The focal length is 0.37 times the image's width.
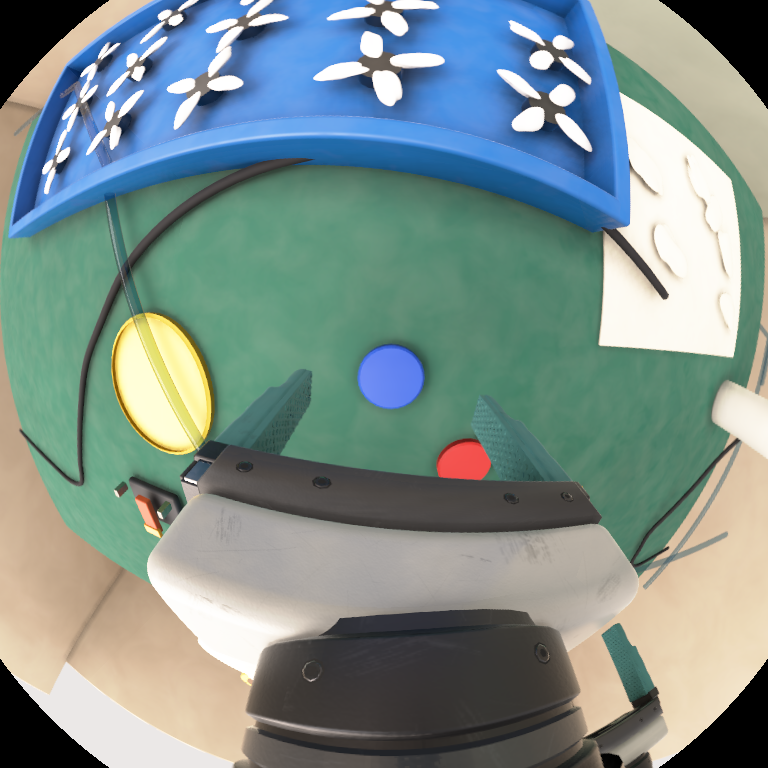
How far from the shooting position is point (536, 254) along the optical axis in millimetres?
222

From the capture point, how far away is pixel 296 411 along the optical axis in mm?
152

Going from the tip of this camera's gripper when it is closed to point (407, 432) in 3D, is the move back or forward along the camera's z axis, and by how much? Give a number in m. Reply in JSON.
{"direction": "forward", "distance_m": 0.097}

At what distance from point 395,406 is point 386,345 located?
0.057m

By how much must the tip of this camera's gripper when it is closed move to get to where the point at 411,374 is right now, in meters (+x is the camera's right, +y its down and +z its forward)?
(0.017, -0.019, 0.067)

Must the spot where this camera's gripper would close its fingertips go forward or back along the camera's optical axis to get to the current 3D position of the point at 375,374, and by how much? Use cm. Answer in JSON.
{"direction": "forward", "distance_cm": 6.7}

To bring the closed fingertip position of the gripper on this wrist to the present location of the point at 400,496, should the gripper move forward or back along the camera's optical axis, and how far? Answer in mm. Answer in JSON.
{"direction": "back", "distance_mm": 120}

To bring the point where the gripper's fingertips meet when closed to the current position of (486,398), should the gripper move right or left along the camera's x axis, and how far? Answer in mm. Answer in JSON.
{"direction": "right", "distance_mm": 60}

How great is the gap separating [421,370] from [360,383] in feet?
0.183

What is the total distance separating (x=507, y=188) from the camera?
0.184 metres

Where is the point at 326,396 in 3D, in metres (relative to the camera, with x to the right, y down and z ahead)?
(-0.055, 0.012, 0.270)

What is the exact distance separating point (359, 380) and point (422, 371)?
2.24 inches

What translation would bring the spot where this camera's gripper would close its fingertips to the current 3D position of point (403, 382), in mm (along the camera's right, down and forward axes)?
(10, -11, 69)

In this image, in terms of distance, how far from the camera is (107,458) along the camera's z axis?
314mm

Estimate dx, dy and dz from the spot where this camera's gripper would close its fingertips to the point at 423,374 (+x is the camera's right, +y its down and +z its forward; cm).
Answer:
(2.8, -1.9, 6.8)

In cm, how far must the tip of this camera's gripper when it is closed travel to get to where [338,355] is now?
9.4

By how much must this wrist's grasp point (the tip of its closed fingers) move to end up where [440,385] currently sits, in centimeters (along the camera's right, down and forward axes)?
(4.6, -0.9, 8.0)

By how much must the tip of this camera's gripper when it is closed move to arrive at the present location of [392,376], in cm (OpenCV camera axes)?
(0.0, -1.7, 6.7)

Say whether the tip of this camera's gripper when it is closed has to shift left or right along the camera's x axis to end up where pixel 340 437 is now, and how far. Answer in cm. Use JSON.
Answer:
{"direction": "left", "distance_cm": 5.2}

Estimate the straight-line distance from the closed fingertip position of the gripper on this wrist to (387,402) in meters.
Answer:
0.076
